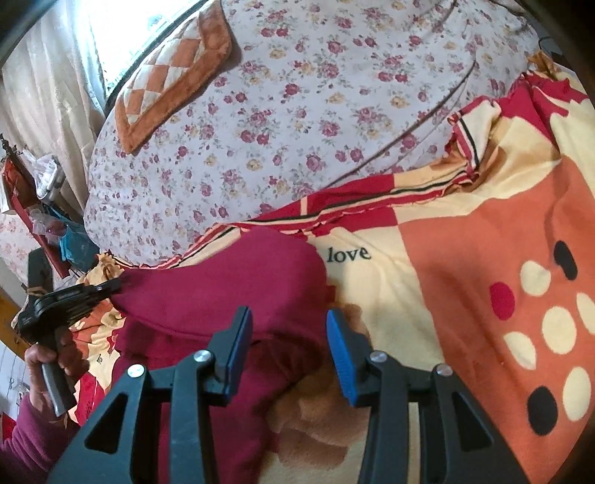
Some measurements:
[request] Which is closer: the spot at (399, 114), the bedspread located at (465, 268)?
[reply] The bedspread located at (465, 268)
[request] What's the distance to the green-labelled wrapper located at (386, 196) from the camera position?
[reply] Green-labelled wrapper not found
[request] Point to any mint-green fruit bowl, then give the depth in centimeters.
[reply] Mint-green fruit bowl not visible
